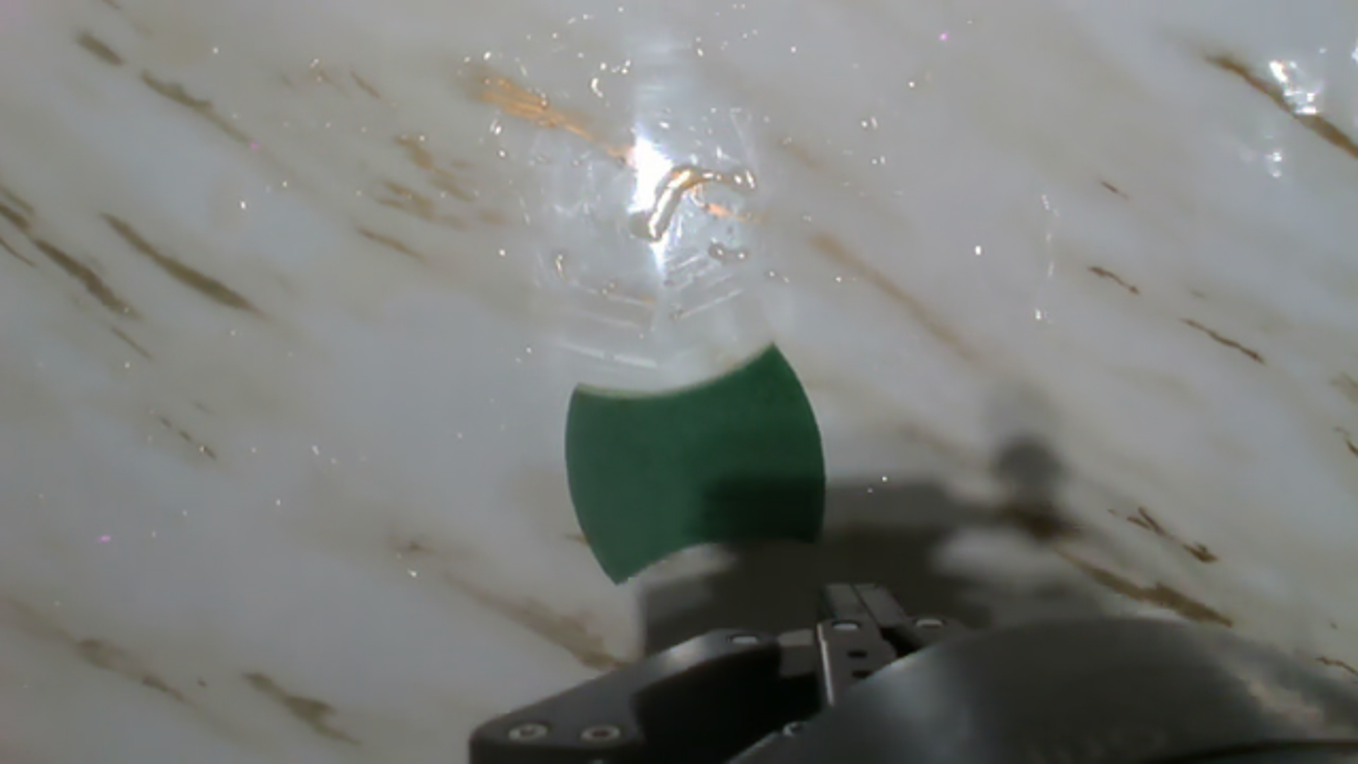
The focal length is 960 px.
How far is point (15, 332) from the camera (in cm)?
39.5
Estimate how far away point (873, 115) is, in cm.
39.2
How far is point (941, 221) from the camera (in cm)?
39.5
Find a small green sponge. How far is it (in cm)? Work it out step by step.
Position in the image: (694, 463)
Opposite edges: (572, 489), (819, 439)
Size in the image = √((819 − 572)² + (489 − 439)²) = 252 px
Actual size ≈ 10.5 cm
Depth = focal length × actual size / size in the image = 960 × 10.5 / 252 = 40.0 cm
